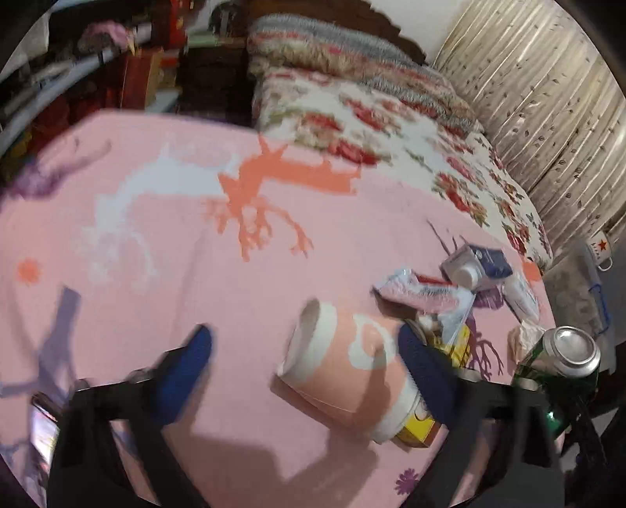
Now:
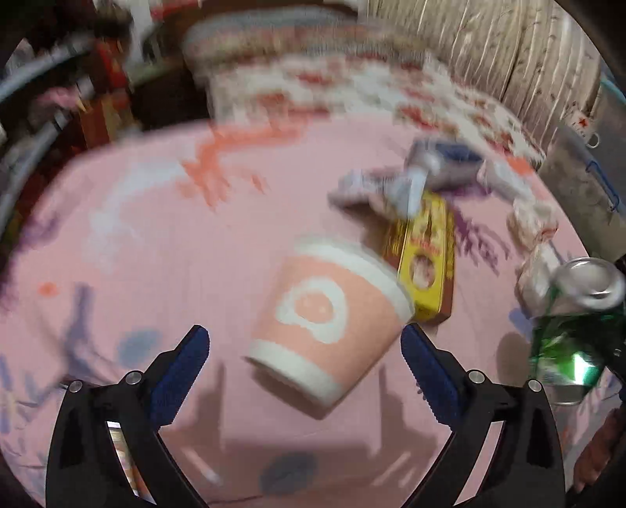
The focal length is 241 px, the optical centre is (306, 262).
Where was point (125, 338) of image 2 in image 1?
[112, 378]
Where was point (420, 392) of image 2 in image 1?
[396, 487]
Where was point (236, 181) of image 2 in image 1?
[276, 226]
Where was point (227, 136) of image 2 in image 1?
[276, 158]
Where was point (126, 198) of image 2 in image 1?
[144, 190]
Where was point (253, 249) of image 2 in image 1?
[281, 324]
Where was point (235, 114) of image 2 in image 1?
[283, 129]
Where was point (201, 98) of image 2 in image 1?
[248, 89]
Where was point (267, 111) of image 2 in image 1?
[316, 138]
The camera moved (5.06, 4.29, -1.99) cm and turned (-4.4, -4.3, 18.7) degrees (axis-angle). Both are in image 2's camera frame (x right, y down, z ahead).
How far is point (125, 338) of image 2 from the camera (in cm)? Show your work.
Match in image 1: (112, 378)
Lens distortion: too large to triangulate
Depth ≈ 13.7 cm
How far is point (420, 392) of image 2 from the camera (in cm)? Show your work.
Match in image 1: (396, 487)
Lens distortion: too large to triangulate
Depth ≈ 13.8 cm
